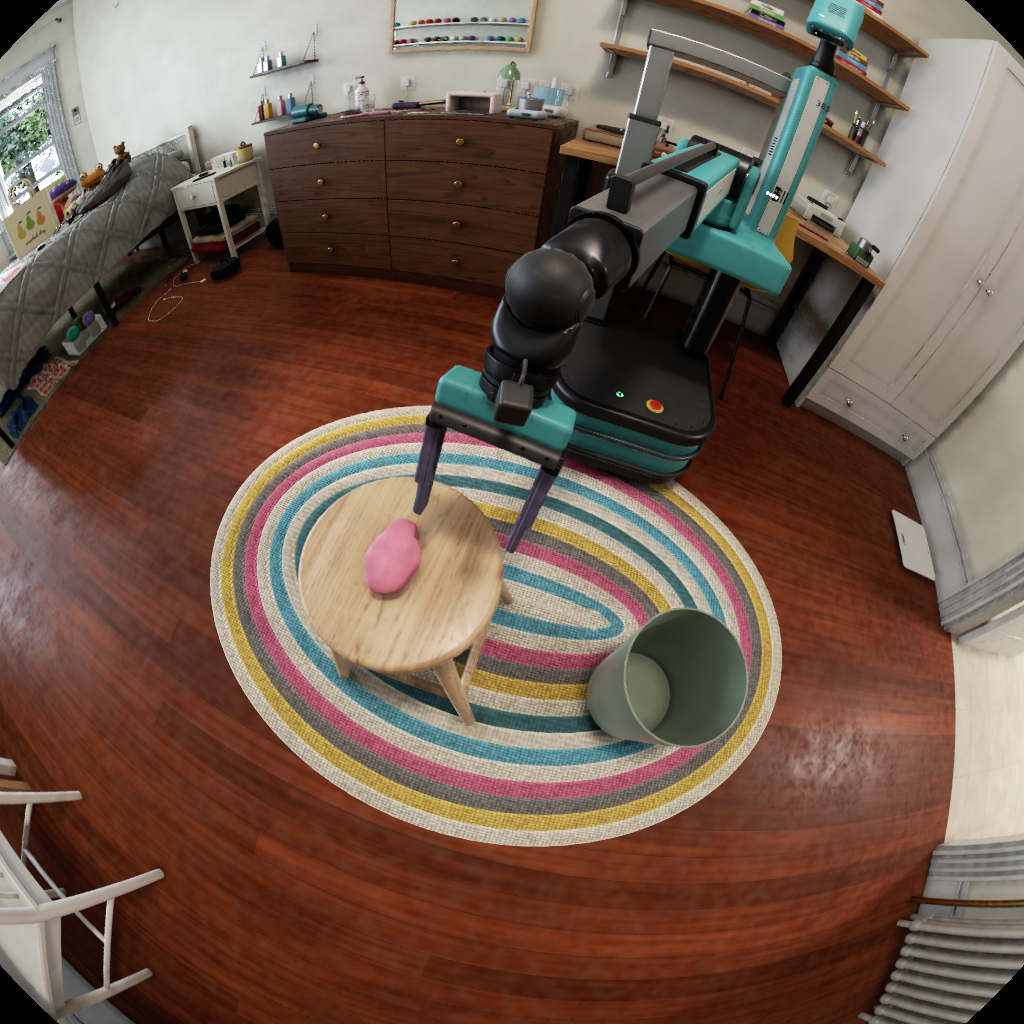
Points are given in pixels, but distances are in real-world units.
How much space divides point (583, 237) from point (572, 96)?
6.027ft

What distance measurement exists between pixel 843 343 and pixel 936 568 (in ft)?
3.731

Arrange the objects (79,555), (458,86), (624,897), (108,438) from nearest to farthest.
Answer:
(624,897) < (79,555) < (108,438) < (458,86)

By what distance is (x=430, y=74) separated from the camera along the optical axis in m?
1.135

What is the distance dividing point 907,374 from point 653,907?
2154 mm

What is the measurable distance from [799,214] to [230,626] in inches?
101.00

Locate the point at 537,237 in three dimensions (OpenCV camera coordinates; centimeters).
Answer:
(10.1, -108.8, 138.2)

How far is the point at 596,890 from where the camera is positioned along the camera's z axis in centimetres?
64.5

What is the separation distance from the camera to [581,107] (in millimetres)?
1191

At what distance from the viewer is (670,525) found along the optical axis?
1.158 metres

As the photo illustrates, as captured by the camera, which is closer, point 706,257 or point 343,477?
point 706,257

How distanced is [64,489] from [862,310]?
3312 mm

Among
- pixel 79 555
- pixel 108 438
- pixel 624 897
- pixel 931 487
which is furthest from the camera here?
pixel 931 487

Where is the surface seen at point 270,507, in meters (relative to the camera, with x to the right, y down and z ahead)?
(-0.695, -0.013, 1.048)

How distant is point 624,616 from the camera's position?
3.280 ft

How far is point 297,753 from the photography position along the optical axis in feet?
2.435

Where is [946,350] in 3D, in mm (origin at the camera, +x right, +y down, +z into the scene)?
(1854, -689, 946)

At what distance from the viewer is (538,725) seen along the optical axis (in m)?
0.846

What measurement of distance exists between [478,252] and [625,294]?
0.803 metres

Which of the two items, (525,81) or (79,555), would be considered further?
(525,81)

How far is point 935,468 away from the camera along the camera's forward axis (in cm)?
128.4

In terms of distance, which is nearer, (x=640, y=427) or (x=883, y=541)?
(x=640, y=427)

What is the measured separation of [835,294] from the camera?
127.3 centimetres
